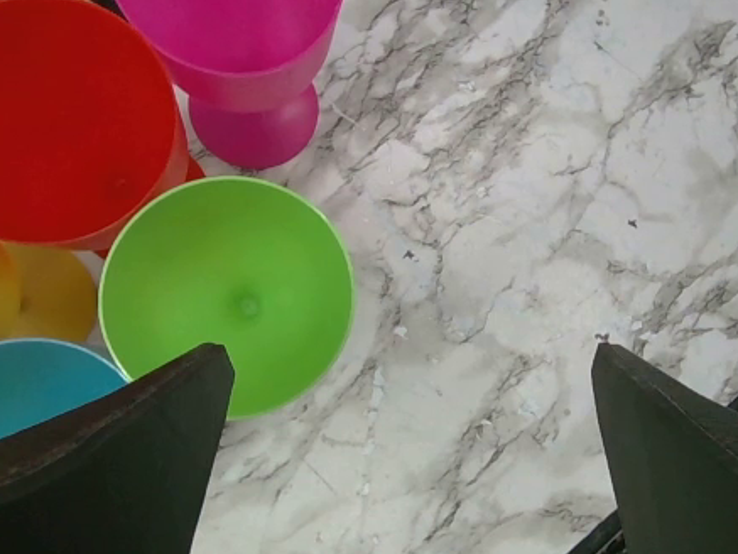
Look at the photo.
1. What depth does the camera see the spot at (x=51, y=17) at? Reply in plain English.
It's about 23.7 cm away.
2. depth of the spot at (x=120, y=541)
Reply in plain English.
That's 10.4 cm.
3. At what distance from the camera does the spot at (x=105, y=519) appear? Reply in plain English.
The spot at (x=105, y=519) sits about 10.0 cm away.
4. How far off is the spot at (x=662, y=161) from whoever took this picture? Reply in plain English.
Close to 43.2 cm.
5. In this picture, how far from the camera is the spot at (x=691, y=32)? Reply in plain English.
Estimated at 44.1 cm.
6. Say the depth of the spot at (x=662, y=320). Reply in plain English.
The spot at (x=662, y=320) sits about 42.3 cm away.
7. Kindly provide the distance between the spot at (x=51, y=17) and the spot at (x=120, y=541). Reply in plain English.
I get 19.8 cm.
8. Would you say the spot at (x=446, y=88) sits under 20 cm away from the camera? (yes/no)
No
